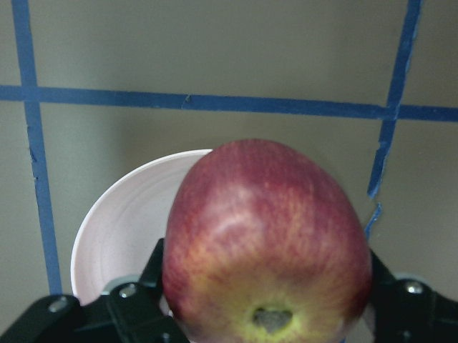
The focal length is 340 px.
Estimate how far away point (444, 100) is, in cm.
22.6
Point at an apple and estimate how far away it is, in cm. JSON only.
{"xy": [266, 264], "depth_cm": 9.0}
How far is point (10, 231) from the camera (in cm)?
24.5
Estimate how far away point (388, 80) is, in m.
0.220
